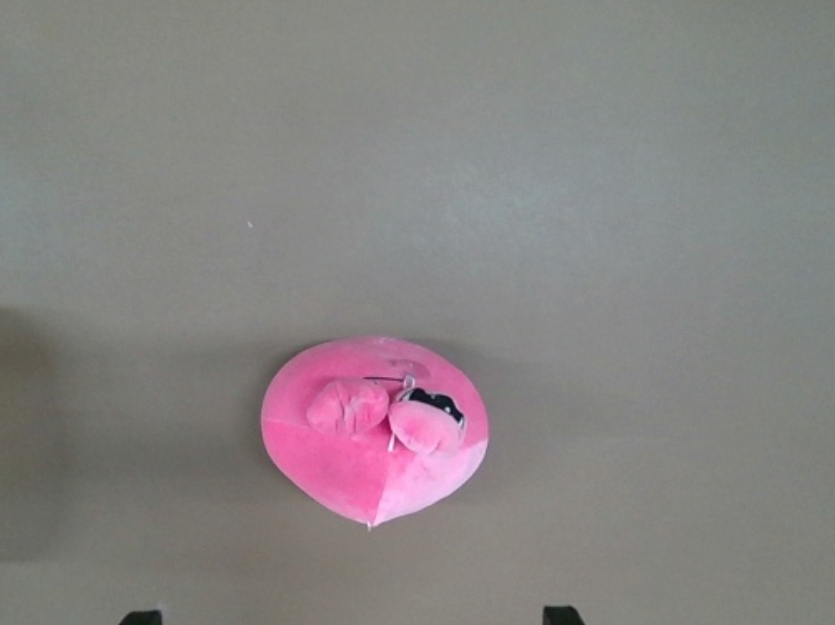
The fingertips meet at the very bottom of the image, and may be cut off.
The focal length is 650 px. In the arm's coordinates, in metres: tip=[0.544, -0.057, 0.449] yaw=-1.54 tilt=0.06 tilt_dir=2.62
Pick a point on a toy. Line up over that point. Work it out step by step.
Toy: pixel (376, 424)
Going straight down, the gripper lands at: (391, 398)
Offset right in the picture ≈ -0.010 m
Offset up in the picture ≈ -0.019 m
Picture right, in the arm's axes = (cos(yaw), sin(yaw)) = (cos(-1.54), sin(-1.54)) = (0.031, -1.000)
Picture up, in the arm's axes = (-sin(yaw), cos(yaw)) = (1.000, 0.031)
Move = offset right × picture right + offset up × picture up = -0.010 × (0.031, -1.000) + (-0.019) × (1.000, 0.031) = (-0.019, 0.009) m
New position = tip + move = (0.544, -0.057) + (-0.019, 0.009) = (0.525, -0.048) m
Length of the move = √((-0.019)² + 0.009²) = 0.021 m
Lined up before moving (within 0.02 m)? 0.021 ≥ 0.02, so no
